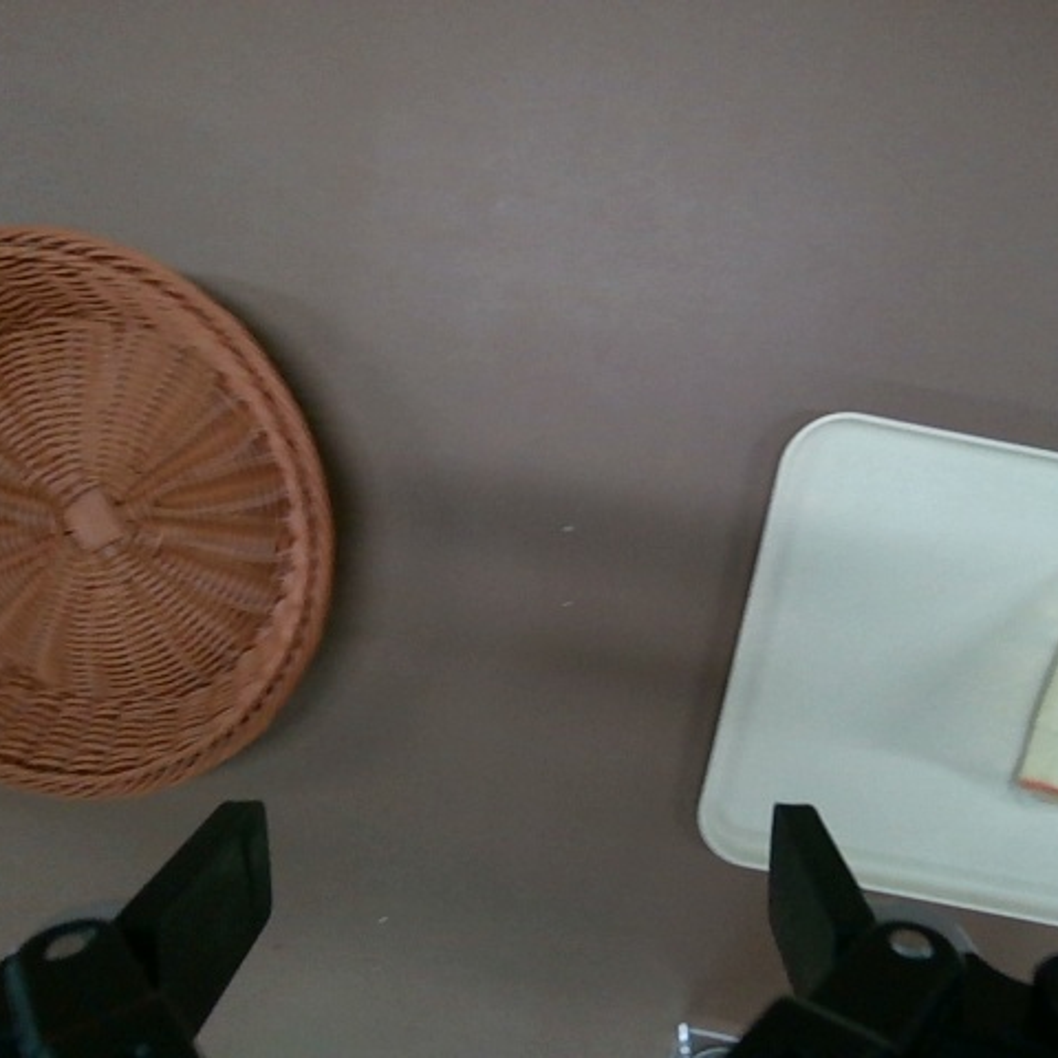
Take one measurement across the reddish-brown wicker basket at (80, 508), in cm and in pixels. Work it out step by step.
True span ~ 28.3 cm
Edge pixels: (105, 243), (105, 796)
Apparent span = 796 - 243 = 553 px
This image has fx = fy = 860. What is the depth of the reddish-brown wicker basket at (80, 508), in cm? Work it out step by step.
Distance = focal length * true span / apparent span = 860 * 28.3 / 553 = 44.0 cm
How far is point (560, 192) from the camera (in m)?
0.43
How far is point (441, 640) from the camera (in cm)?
48.7
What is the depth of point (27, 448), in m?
0.46
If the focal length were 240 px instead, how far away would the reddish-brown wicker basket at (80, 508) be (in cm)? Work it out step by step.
Distance = focal length * true span / apparent span = 240 * 28.3 / 553 = 12.3 cm
